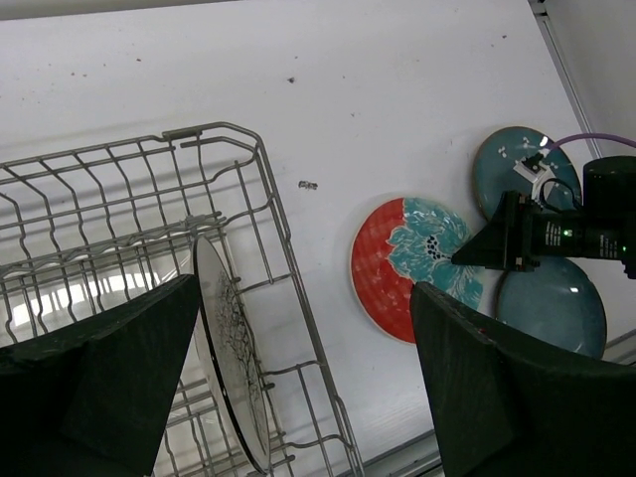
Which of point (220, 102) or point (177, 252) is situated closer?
point (177, 252)

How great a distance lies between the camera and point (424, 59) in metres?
0.667

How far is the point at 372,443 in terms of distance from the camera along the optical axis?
524mm

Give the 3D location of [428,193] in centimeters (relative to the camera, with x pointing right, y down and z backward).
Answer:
(17.5, -7.7, -61.8)

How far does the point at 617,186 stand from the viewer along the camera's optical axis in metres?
0.421

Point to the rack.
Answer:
[278, 219]

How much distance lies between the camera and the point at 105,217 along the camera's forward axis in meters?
0.479

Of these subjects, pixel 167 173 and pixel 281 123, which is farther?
pixel 281 123

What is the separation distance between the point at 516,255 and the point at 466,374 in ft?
1.552

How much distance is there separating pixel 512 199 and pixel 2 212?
60.5cm

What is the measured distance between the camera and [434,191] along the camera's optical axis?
622 millimetres

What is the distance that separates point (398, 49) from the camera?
0.657 metres

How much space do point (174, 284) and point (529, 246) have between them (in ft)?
1.588

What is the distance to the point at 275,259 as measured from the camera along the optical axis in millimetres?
538

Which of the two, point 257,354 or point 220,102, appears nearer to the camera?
point 257,354

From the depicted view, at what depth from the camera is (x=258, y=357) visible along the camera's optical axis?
507 millimetres

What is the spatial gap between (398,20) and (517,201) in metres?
0.389

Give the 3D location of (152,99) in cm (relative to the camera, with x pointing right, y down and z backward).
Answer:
(-22.9, -19.6, -53.6)
